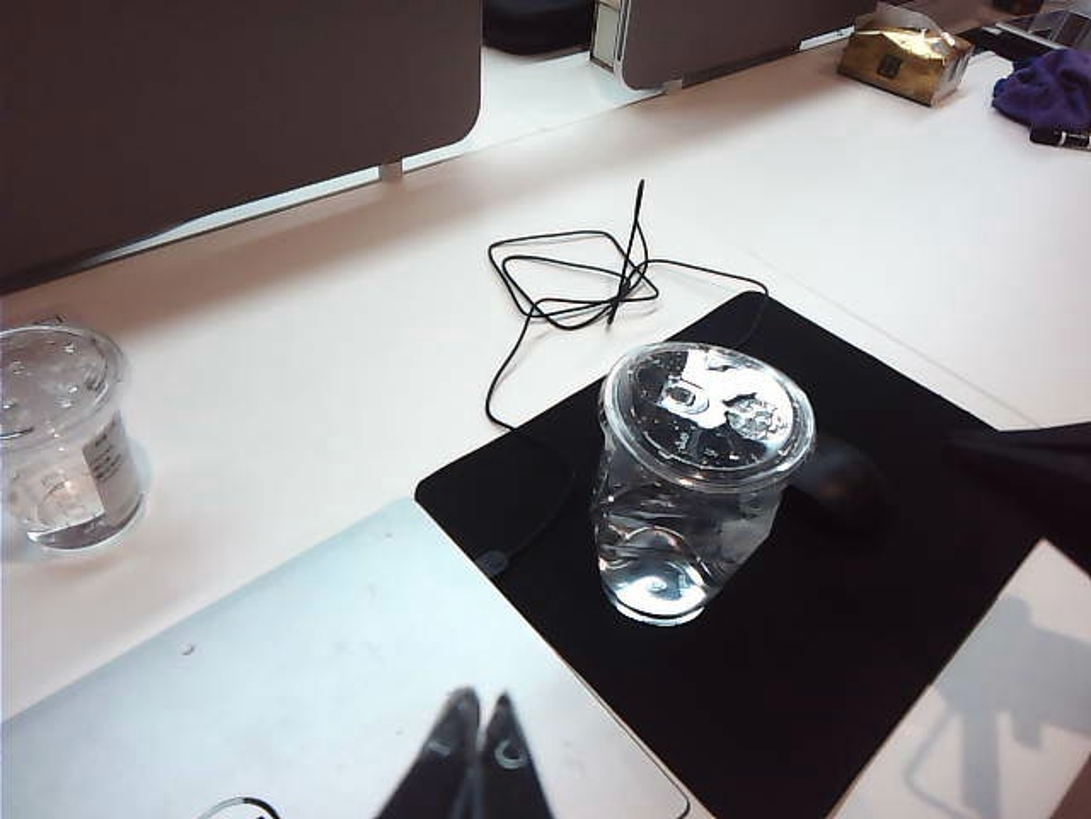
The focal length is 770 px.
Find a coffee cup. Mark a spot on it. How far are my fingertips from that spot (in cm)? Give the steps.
Where the fingertips would meet: at (484, 722), depth ≈ 9.5 cm
Coffee cup: at (691, 495), depth ≈ 34.2 cm
Ahead = object depth − fingertip depth = 34.2 − 9.5 = 24.7 cm
Right of the fingertips ≈ 6.7 cm
Down from the fingertips ≈ -0.1 cm
Total distance = √(ahead² + right² + down²) = √(24.7² + 6.7² + (-0.1)²) = 25.6 cm
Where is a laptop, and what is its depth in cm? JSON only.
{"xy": [309, 685], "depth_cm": 37.6}
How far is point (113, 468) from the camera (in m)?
0.414
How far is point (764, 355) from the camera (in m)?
0.607
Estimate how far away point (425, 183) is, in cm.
76.3
